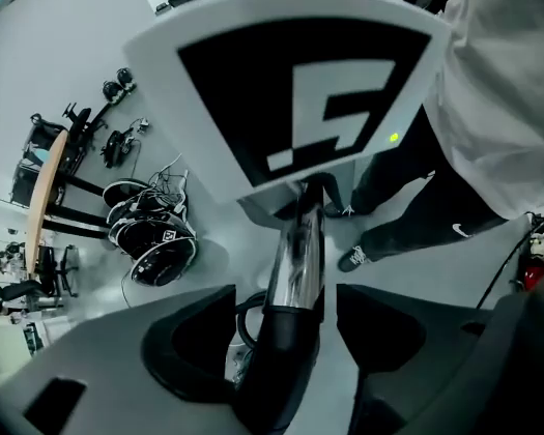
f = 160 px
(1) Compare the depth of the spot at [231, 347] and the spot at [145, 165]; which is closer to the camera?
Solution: It's the spot at [231, 347].
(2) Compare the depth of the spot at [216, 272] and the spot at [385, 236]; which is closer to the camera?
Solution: It's the spot at [385, 236].
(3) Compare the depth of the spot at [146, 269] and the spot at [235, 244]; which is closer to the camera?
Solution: It's the spot at [146, 269].
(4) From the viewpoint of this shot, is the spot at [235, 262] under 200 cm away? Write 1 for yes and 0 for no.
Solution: 1
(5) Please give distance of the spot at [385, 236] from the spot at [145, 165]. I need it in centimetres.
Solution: ~187.5 cm
